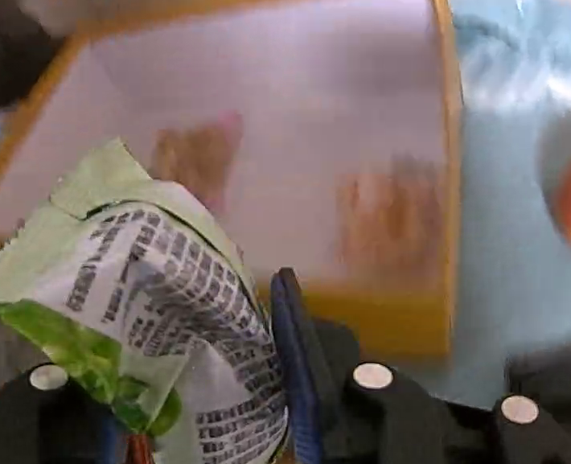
Input: What distance is the spot at pixel (549, 79) from the camera at? Roughly is fine. Write numbers in words.
Output: Thirty-five centimetres.
Input: Please tell me whether the spot at pixel (215, 67) or the spot at pixel (66, 416) is farther from the camera.
Output: The spot at pixel (215, 67).
Input: How far does the spot at pixel (156, 356) lie from the point of view of this shot? Roughly is fine. Write numbers in words.
Output: Eight centimetres.
Input: Estimate the distance from the camera to the spot at pixel (322, 20). Roughly is fine. Write numbers in words.
Output: Thirty-four centimetres.
Input: Estimate the camera's range to the spot at pixel (365, 268). Roughly is fine. Write numbers in words.
Output: Thirty centimetres.
Input: Find the distance between the spot at pixel (231, 175) and the camera. Roughly is fine. Write numbers in words.
Output: Forty centimetres.
